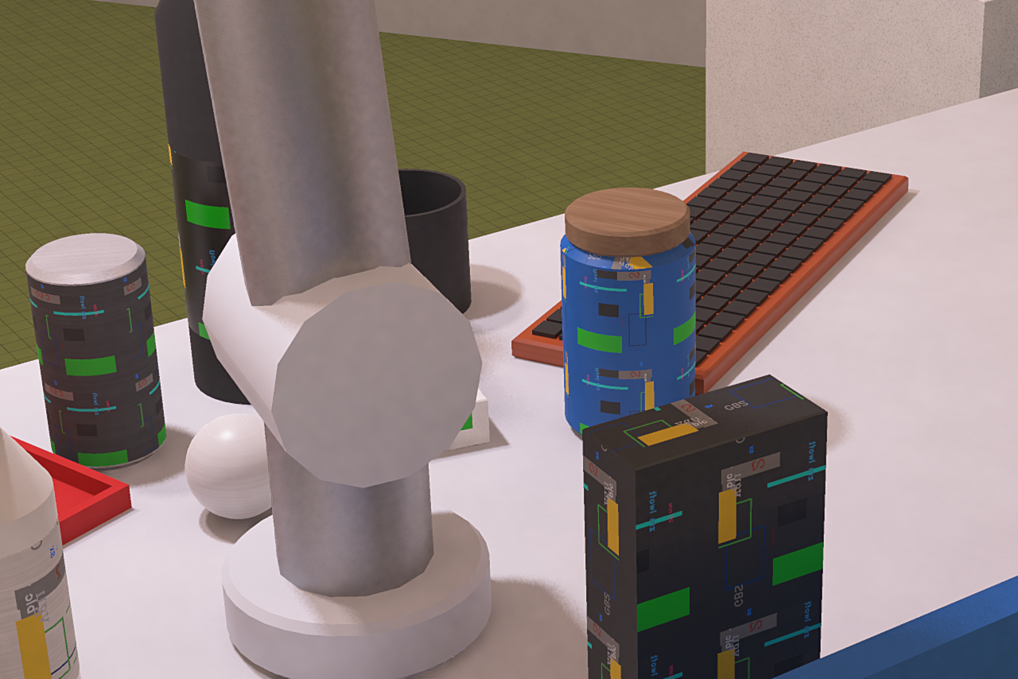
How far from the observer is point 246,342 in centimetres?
99.1

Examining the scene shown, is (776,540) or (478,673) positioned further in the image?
(478,673)

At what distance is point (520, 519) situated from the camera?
1170 mm

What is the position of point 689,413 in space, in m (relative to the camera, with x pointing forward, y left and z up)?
(0.903, -0.075, -0.031)

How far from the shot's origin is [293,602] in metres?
1.037

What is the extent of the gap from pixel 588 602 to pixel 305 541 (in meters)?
0.168

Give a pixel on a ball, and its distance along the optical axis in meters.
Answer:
(230, 467), 1.147 meters

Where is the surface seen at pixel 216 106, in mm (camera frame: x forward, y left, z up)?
(950, 128, 102)

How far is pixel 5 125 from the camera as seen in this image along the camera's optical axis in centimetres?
451.9

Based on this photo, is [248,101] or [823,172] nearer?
[248,101]

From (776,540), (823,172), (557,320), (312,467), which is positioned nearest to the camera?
(776,540)

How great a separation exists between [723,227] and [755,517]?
0.599m

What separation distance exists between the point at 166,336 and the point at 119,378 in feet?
0.609

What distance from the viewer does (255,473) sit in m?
1.150

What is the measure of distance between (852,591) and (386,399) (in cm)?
27.2

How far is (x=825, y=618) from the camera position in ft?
3.516

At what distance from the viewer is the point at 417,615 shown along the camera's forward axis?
1.025 meters

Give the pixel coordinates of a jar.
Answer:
(627, 304)

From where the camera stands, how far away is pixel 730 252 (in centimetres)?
144.3
